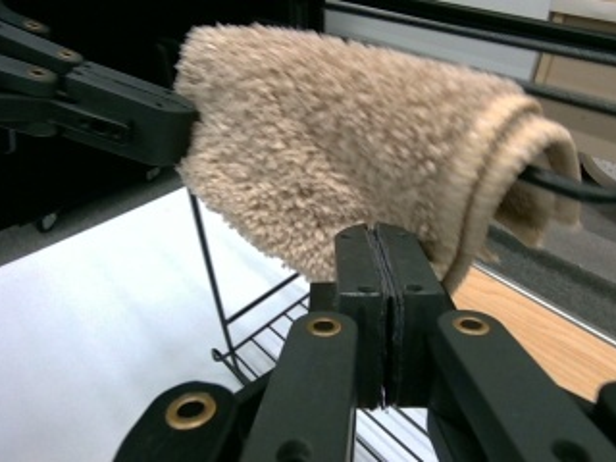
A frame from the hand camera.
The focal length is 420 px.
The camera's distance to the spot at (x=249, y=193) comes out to 5.9 in.
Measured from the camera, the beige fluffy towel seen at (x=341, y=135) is 5.1 in away.
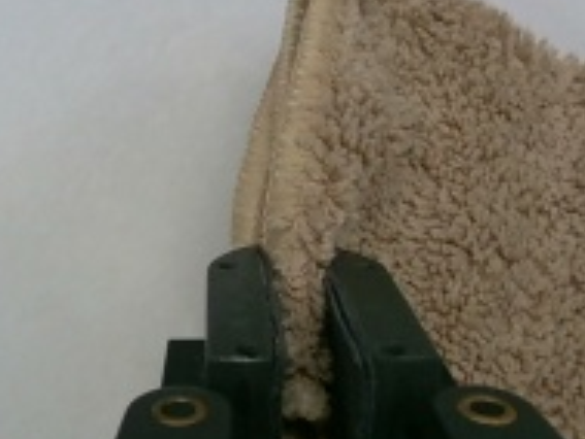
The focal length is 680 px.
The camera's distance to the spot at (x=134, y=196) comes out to 6.7 in.
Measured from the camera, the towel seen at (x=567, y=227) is 5.4 in away.
